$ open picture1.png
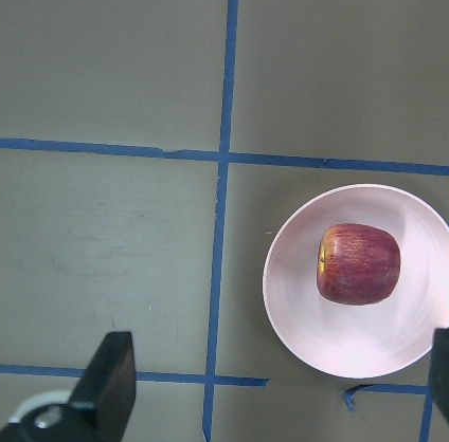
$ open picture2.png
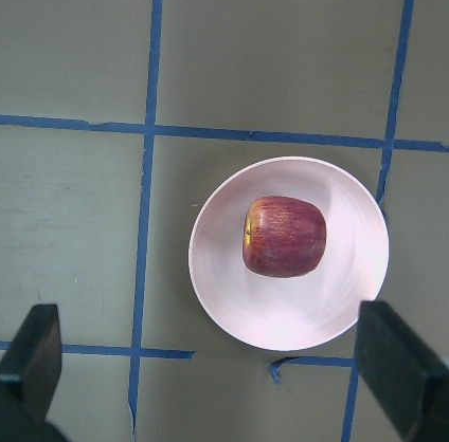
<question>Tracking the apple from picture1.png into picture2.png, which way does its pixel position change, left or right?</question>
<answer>Left.</answer>
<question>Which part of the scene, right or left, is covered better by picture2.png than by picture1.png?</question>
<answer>Right.</answer>
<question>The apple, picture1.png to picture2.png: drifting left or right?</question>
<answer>Left.</answer>
